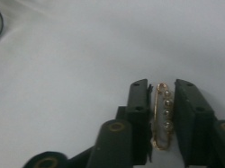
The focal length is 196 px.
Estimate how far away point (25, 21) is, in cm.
14.6
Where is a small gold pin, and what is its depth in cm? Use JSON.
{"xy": [163, 113], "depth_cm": 9.2}
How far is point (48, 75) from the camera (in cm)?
12.9
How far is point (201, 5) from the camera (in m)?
0.134
